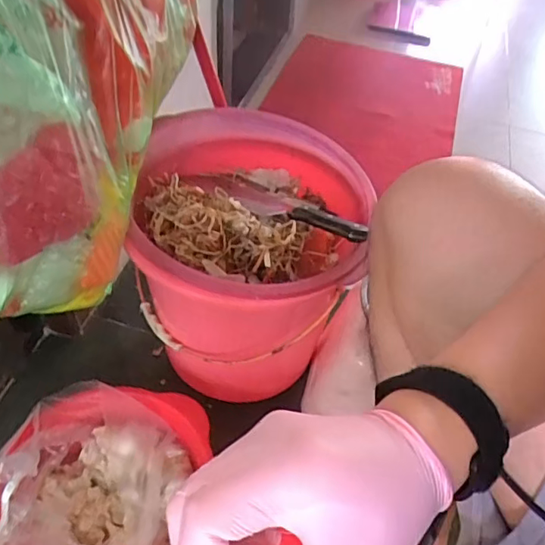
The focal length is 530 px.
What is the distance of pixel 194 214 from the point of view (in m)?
0.626

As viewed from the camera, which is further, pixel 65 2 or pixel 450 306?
pixel 450 306

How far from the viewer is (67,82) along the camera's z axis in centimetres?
37.1

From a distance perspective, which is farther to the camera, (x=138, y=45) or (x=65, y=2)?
(x=138, y=45)

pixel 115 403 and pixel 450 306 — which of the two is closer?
pixel 450 306

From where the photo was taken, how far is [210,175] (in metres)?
0.831

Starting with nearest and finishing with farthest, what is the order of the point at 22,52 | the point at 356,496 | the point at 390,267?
the point at 356,496
the point at 22,52
the point at 390,267

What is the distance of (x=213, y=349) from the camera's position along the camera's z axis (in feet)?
2.338

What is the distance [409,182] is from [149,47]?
0.812 feet

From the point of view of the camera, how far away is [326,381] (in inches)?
30.84

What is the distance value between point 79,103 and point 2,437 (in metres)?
0.643

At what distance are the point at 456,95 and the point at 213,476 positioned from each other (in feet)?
6.790

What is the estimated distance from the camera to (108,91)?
42.7 centimetres

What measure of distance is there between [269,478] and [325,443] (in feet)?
0.096

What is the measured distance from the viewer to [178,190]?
69.7 centimetres

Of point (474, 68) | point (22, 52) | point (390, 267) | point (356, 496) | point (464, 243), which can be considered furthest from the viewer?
point (474, 68)

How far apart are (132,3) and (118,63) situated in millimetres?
48

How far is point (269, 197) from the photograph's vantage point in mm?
763

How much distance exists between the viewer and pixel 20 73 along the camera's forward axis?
33.8cm

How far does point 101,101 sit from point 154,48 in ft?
0.240

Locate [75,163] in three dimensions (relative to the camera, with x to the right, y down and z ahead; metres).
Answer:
(-0.149, -0.083, 0.400)

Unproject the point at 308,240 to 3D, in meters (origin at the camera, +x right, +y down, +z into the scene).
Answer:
(0.048, -0.043, 0.710)

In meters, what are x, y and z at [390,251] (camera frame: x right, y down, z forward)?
(0.099, -0.017, 0.443)
